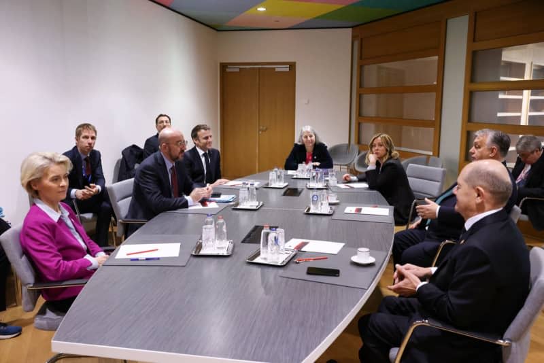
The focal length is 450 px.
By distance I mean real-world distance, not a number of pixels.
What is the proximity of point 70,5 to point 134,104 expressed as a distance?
1.63m

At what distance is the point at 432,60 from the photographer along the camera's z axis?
709 centimetres

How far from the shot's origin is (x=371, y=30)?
8258mm

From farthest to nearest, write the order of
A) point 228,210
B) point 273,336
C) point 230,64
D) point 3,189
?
point 230,64 → point 3,189 → point 228,210 → point 273,336

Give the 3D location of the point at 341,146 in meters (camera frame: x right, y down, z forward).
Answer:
(1.34, -0.67, 8.68)

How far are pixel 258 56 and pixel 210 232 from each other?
752 cm

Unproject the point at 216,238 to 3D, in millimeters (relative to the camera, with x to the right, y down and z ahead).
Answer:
(-315, 322, 2559)

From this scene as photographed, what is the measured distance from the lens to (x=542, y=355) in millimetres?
2949

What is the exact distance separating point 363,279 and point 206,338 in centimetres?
82

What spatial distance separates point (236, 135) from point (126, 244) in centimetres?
739

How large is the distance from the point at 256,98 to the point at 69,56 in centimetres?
484

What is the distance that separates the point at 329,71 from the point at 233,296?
7.81m

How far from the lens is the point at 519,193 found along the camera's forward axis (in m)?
4.61

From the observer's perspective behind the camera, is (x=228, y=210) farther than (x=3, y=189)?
No

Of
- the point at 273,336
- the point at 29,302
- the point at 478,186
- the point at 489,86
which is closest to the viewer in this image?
the point at 273,336

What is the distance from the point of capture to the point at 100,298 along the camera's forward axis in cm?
185

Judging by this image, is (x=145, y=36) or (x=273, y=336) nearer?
(x=273, y=336)

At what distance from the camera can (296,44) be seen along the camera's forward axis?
30.0ft

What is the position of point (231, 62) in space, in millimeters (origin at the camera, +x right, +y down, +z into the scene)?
(-854, -2518, 9508)

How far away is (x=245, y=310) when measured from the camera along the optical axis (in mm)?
1737

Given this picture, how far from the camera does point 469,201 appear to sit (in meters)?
2.00

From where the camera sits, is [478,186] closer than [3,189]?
Yes

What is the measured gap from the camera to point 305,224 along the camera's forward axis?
3.02 metres
